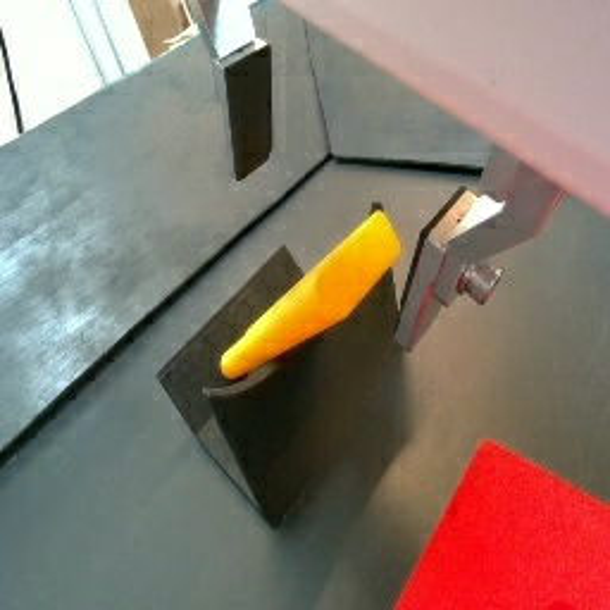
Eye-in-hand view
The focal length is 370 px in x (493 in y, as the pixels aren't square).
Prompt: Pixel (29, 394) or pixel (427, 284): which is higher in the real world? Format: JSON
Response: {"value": "pixel (427, 284)"}

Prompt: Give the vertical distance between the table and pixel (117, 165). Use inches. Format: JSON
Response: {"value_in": 3.8}

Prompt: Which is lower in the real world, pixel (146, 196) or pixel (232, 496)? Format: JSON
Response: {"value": "pixel (232, 496)"}

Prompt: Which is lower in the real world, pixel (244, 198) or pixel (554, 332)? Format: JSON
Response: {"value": "pixel (554, 332)"}

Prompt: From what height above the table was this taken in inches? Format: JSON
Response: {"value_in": 6.6}

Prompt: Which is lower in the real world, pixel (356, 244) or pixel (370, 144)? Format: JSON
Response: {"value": "pixel (370, 144)"}

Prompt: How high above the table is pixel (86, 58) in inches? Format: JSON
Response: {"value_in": 6.9}

